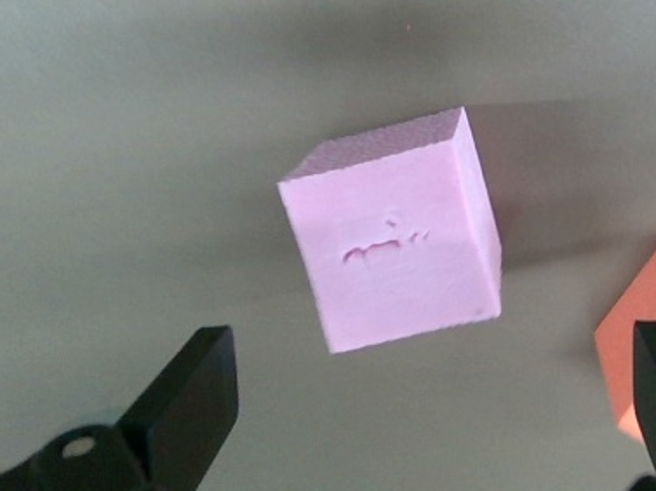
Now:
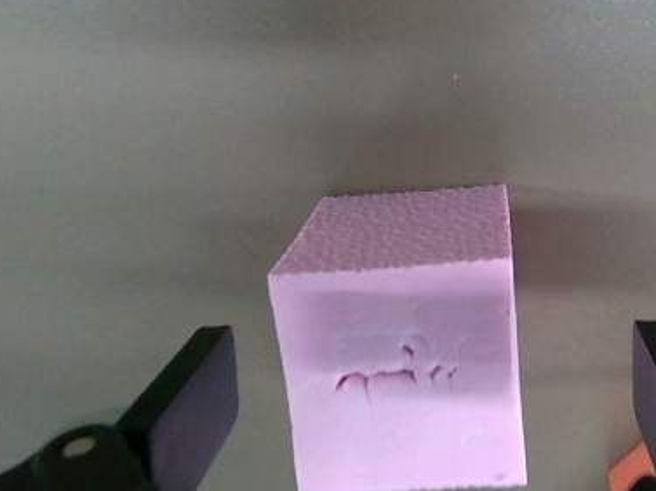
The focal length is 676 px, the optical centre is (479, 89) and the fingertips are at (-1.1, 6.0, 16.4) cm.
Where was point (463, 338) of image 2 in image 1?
[429, 207]
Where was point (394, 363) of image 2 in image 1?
[382, 236]
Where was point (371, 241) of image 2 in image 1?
[355, 154]
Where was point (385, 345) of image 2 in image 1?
[373, 223]
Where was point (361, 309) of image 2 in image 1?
[350, 197]
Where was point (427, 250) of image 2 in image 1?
[394, 148]
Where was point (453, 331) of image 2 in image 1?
[420, 203]
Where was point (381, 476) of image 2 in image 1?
[390, 326]
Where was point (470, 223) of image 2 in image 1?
[430, 130]
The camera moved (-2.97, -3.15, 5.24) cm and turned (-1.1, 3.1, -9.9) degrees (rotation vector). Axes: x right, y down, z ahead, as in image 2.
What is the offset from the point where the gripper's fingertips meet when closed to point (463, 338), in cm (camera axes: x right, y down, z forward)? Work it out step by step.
In image 1: (429, 207)
Lens distortion: small
With the camera's turn undone = (429, 207) rotated by (1.1, -3.1, 9.9) degrees = (374, 181)
Disparity in y = 181 - 338 = -157 px
Pixels from centre = 181 - 89 = 92 px
Depth = (focal length × move down - pixels from centre × move ahead) / disparity = (676 × (-3.15) - 92 × 5.24) / (-157) = (-2129.4 - 482.08) / (-157) = -2611.48 / (-157) = 16.6 cm
Right of the camera = (x - centre x) × depth / focal length = (463 - 479) × 16.6 / 676 = -0.4 cm
Down from the camera = (y - centre y) × depth / focal length = (338 - 89) × 16.6 / 676 = 6.1 cm
From the fingertips = (right, down, depth) - fingertips = (-0.4, 6.1, 16.6) - (-1.1, 6.0, 16.4) = (0.7, 0.1, 0.2) cm
If I closed now, would that point be between the fingertips? yes
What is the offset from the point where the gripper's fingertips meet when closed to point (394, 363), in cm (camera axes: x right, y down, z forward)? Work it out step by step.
In image 1: (382, 236)
Lens distortion: small
With the camera's turn undone = (382, 236) rotated by (1.1, -3.1, 9.9) degrees = (322, 202)
Disparity in y = 202 - 363 = -161 px
Pixels from centre = 202 - 89 = 113 px
Depth = (focal length × move down - pixels from centre × move ahead) / disparity = (676 × (-3.15) - 113 × 5.24) / (-161) = (-2129.4 - 592.12) / (-161) = -2721.52 / (-161) = 16.9 cm
Right of the camera = (x - centre x) × depth / focal length = (394 - 479) × 16.9 / 676 = -2.1 cm
Down from the camera = (y - centre y) × depth / focal length = (363 - 89) × 16.9 / 676 = 6.8 cm
From the fingertips = (right, down, depth) - fingertips = (-2.1, 6.8, 16.9) - (-1.1, 6.0, 16.4) = (-1.0, 0.8, 0.5) cm
If I closed now, would that point be between the fingertips? yes
